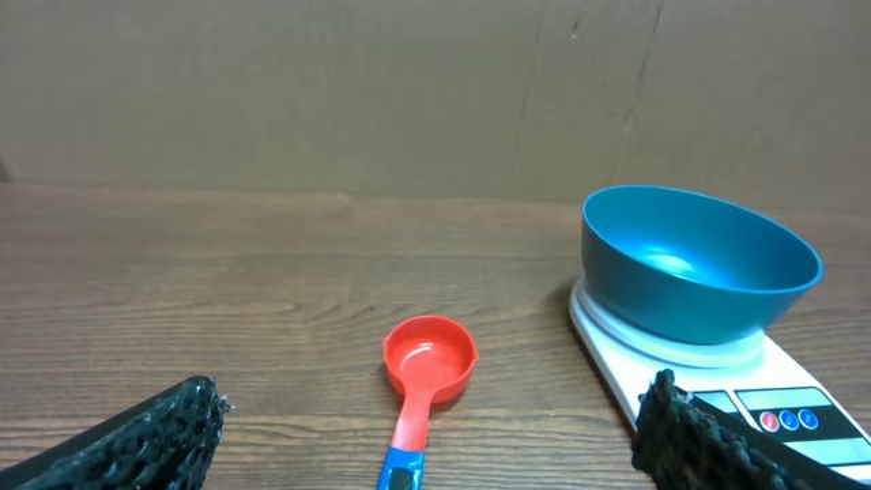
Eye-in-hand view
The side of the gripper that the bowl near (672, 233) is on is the right.
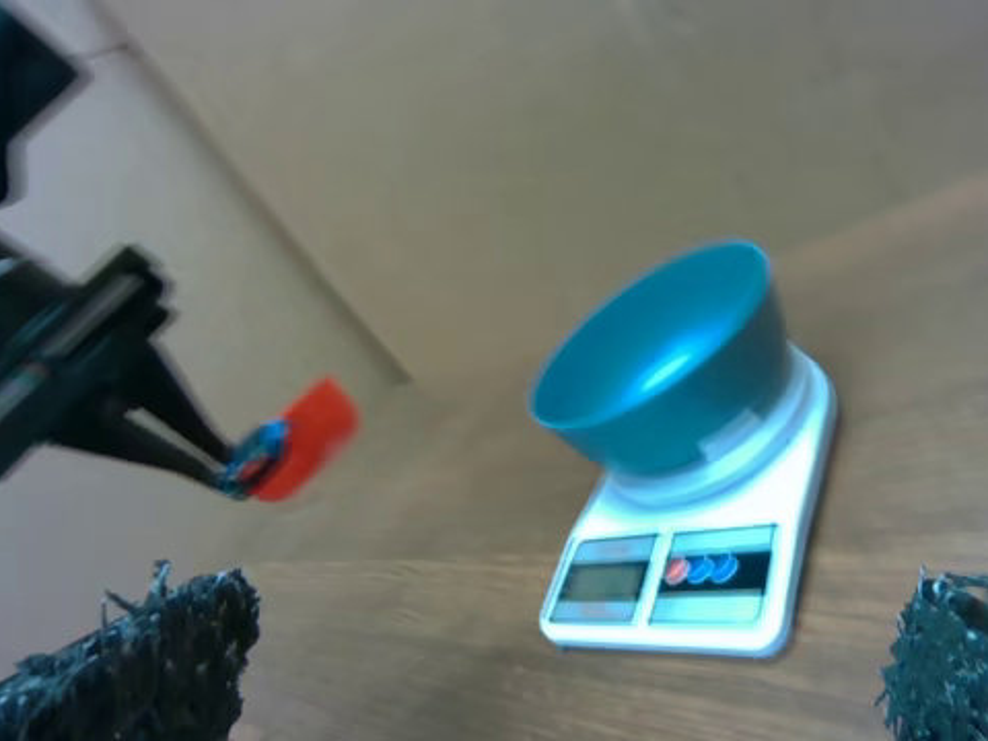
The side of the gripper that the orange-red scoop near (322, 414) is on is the left.
